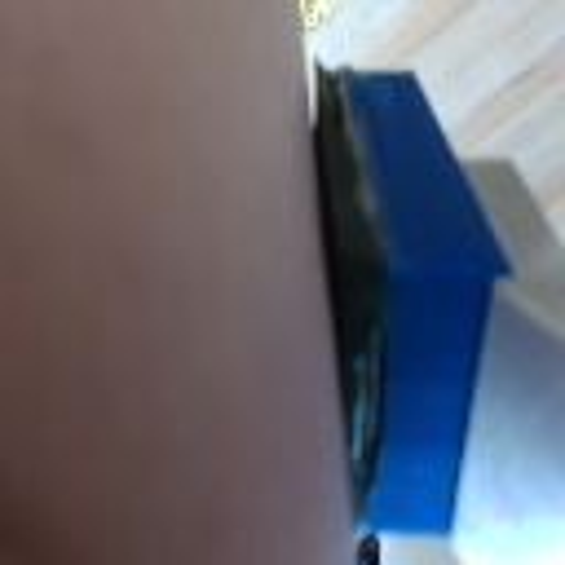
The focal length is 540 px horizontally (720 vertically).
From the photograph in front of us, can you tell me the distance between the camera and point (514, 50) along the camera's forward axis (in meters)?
0.515

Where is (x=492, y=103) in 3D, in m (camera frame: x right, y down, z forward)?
(0.205, -0.131, 0.540)

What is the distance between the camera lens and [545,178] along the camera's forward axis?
0.579 m

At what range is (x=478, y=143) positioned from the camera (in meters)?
0.561

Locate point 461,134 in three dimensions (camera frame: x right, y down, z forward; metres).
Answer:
(0.180, -0.111, 0.556)

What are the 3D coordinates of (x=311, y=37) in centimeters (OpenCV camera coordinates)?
(2.6, -16.8, 50.5)

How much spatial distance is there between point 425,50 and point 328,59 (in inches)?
3.59

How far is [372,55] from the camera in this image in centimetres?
51.5

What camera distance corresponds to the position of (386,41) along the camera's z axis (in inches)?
20.08

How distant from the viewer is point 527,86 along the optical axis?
53.1cm

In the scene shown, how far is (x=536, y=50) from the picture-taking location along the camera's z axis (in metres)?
0.515

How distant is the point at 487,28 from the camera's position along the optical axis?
50.6cm

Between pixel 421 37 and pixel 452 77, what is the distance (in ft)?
0.148

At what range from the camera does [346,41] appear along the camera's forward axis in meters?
0.509

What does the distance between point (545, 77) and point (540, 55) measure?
0.060 ft
